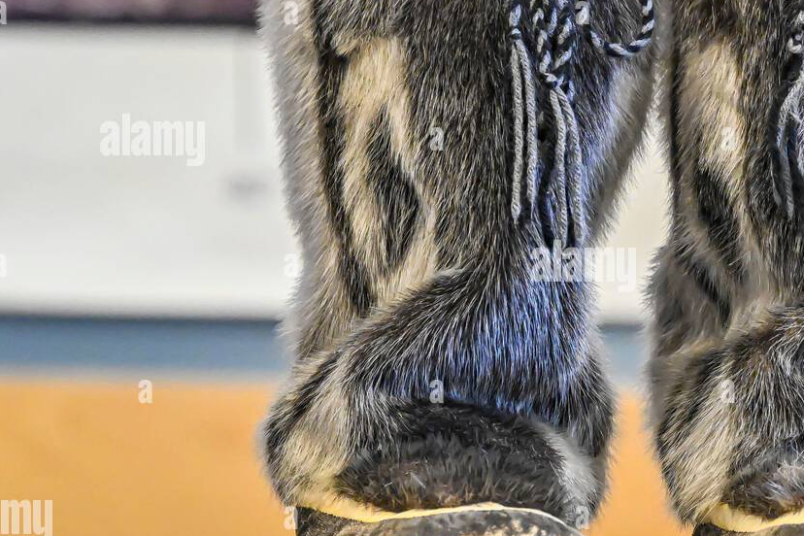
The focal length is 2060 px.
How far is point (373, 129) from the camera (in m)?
0.946
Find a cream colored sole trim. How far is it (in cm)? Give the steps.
Pixel: (380, 516)
Endpoints: (296, 503), (569, 526)
Apparent size = sqrt((569 - 296)**2 + (526 - 503)**2) = 274 px
Physical size ~ 12.1 cm
Depth = focal length * physical size / apparent size = 2060 * 12.1 / 274 = 91.0 cm
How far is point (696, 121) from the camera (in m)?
0.974
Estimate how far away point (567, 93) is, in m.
0.931
